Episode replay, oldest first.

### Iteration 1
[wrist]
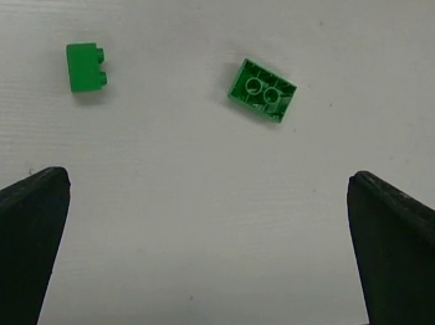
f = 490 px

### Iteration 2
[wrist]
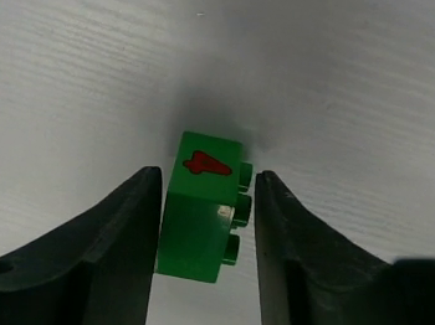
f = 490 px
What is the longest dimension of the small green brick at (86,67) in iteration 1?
1.3 inches end to end.
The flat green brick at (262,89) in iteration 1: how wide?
I'd estimate 1.8 inches.
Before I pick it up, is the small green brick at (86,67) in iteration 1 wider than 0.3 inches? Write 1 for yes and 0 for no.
1
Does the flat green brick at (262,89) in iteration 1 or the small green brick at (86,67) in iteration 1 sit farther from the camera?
The flat green brick is the more distant one.
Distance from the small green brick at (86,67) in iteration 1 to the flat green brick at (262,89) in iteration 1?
5.3 inches or so.
